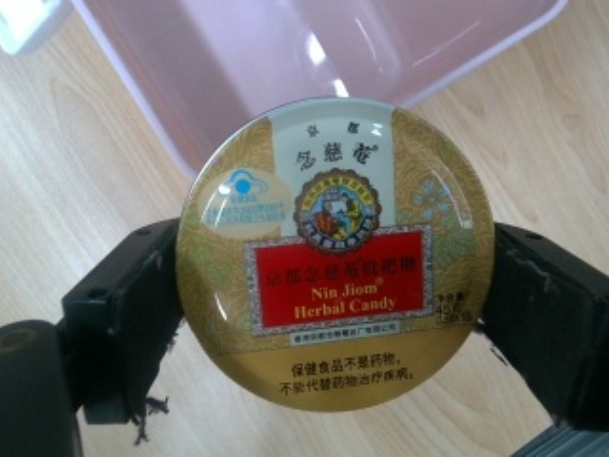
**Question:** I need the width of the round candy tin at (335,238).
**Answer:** 6.4 cm

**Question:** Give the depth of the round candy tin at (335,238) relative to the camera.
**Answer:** 8.1 cm

